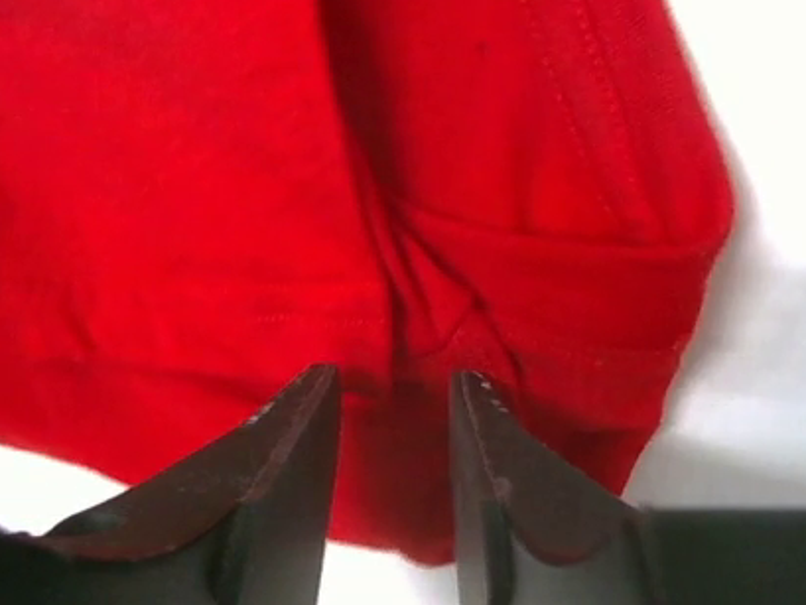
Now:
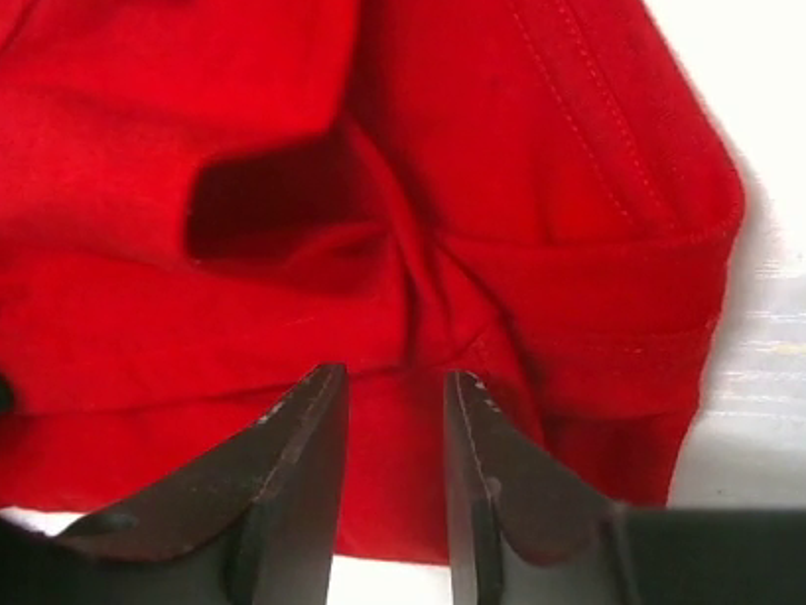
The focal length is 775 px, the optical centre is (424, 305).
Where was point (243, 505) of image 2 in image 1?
on the gripper
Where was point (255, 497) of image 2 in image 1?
on the gripper
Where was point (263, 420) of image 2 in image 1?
on the gripper
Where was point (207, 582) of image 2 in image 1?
on the gripper
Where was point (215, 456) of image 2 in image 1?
on the gripper
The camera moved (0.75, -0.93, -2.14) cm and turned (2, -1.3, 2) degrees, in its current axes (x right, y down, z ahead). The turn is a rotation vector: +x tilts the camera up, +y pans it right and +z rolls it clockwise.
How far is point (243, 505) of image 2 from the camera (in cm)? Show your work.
In image 1: it moves with the camera, so can't triangulate
Depth ~ 8.4 cm
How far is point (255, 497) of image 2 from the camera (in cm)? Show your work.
In image 1: it moves with the camera, so can't triangulate
Depth ~ 8.7 cm
